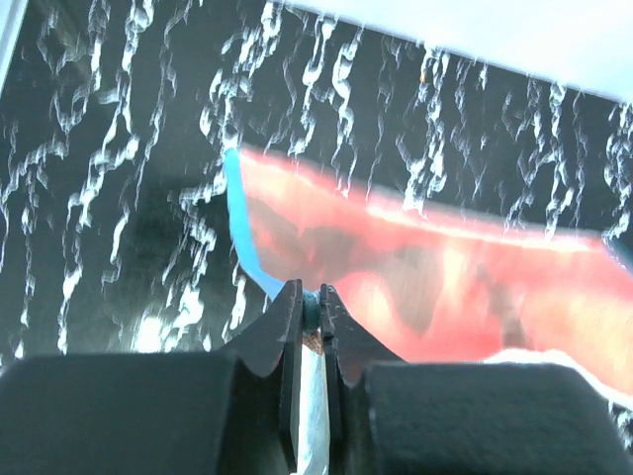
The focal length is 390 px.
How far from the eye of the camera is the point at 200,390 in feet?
0.136

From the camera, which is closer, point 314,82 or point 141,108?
point 141,108

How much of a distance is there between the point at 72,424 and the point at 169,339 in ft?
1.395

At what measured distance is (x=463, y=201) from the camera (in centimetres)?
52.8

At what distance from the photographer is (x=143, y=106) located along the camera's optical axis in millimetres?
448

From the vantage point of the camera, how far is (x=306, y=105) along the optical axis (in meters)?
0.494

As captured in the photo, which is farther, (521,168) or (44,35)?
(521,168)

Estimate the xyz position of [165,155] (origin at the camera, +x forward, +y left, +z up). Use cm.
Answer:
(44.5, 17.7, 9.9)

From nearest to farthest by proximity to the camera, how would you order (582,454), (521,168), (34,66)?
(582,454)
(34,66)
(521,168)

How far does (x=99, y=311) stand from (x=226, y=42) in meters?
0.353

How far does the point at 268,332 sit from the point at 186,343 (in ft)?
1.205

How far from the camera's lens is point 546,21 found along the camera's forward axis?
1.610 ft

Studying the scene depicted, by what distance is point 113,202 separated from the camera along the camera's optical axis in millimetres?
425

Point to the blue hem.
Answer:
(238,229)

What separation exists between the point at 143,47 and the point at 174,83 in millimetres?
56

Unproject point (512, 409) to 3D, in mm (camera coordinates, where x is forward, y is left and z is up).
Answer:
(31, -16, -14)

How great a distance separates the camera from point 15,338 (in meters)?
0.386

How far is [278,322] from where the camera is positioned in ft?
0.337
